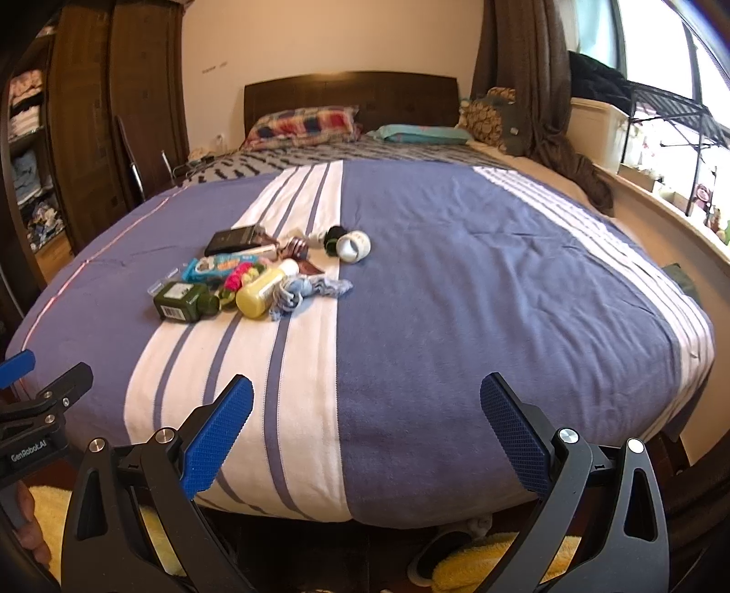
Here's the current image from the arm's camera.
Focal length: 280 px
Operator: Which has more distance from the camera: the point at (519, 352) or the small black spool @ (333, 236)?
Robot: The small black spool @ (333, 236) is deeper.
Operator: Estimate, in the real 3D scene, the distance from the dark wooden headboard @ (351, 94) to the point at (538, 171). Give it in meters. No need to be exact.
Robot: I'd say 1.30 m.
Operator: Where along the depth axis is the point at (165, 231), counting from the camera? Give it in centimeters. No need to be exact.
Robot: Its depth is about 49 cm.
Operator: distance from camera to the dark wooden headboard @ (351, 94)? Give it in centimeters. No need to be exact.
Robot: The dark wooden headboard @ (351, 94) sits about 151 cm away.
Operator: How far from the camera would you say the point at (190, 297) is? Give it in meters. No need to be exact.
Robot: Its depth is about 0.25 m.
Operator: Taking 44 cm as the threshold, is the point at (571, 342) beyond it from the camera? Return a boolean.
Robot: false
